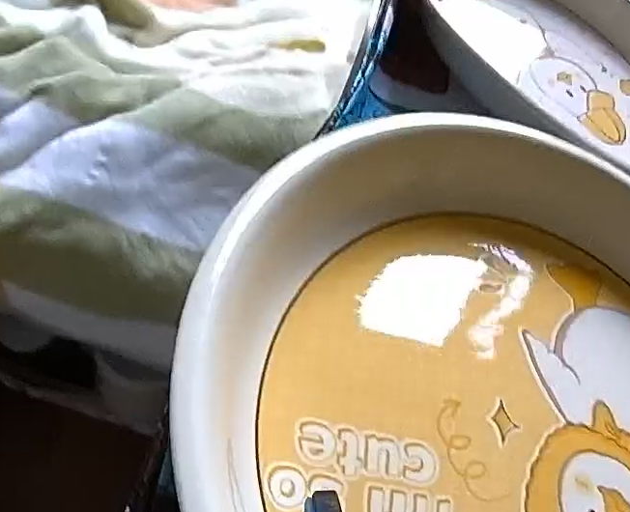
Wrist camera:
Query: Along the viewing direction, how far away is the surface at 204,452?
Result: 9.8cm
Query: Please give distance of the surface at 163,327 from the surface at 73,422.
Result: 51.1cm
Query: Give me the depth of the surface at 77,278.
Result: 41.0cm
Query: Measure the straight-line distance from the surface at 573,246 to the surface at 201,301.
Result: 13.9cm
Query: Going by depth from the camera, is the surface at 163,327 the nearer one relative to the surface at 573,246?
Result: no
Query: Need to know the nearer one: the surface at 201,301 or the surface at 73,422.
Result: the surface at 201,301
